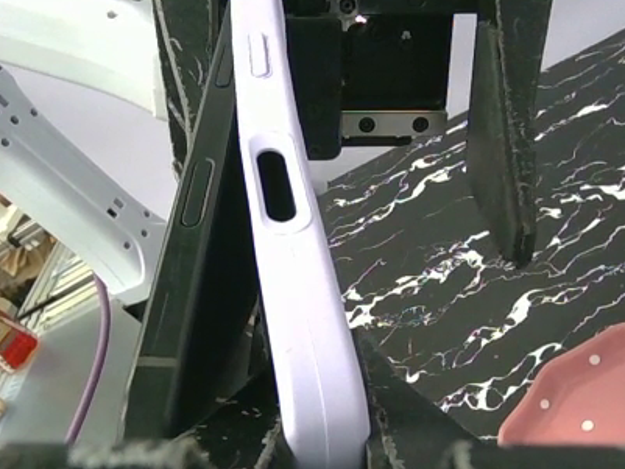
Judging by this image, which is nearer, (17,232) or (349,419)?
(349,419)

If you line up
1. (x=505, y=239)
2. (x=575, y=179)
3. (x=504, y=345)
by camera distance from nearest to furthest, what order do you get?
(x=505, y=239) < (x=504, y=345) < (x=575, y=179)

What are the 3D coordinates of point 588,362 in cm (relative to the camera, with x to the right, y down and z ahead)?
(17.6, 8.1, 37.8)

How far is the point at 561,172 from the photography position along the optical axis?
21.30 inches

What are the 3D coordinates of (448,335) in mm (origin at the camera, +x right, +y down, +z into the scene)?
(109, 81, 483)

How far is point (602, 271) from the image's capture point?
441 millimetres

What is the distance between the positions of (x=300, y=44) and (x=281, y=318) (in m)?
0.130

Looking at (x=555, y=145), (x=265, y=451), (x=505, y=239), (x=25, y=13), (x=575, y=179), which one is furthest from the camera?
(x=555, y=145)

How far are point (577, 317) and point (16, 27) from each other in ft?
1.303

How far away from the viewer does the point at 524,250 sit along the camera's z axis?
153 mm

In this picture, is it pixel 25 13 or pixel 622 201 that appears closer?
pixel 25 13

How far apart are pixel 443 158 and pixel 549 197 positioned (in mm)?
158

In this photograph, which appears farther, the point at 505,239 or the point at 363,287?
the point at 363,287

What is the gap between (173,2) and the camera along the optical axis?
0.565 ft

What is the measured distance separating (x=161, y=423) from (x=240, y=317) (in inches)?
1.50

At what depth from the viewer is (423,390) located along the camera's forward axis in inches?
18.10

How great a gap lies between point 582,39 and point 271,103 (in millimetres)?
662

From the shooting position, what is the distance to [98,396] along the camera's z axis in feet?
2.333

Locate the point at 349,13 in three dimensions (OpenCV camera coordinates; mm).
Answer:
(13, -73, 205)

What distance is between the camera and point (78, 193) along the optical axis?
0.447 metres

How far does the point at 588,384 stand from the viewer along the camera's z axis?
0.375 meters

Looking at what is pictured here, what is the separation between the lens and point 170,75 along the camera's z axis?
17.3 centimetres

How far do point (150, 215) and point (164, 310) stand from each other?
0.404 m
